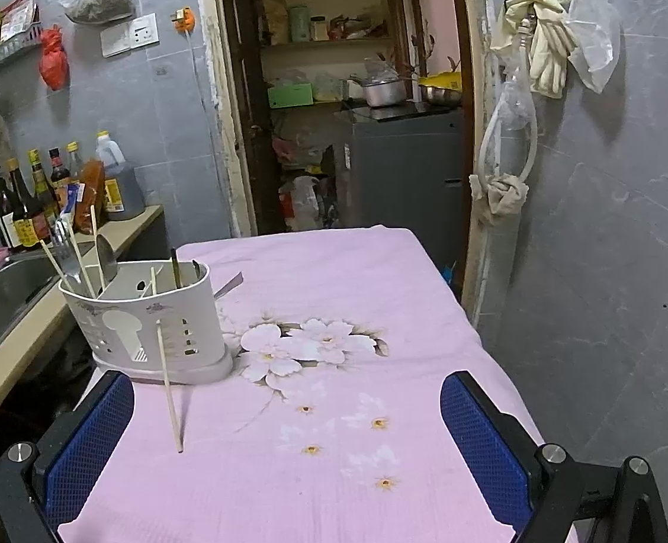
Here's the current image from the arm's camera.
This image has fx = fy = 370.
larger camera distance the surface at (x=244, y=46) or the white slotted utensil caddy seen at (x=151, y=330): the surface at (x=244, y=46)
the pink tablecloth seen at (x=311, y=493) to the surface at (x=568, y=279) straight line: 81.3cm
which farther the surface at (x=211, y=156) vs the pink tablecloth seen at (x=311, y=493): the surface at (x=211, y=156)
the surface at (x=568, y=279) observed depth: 77.6cm
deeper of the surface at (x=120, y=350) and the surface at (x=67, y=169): the surface at (x=67, y=169)
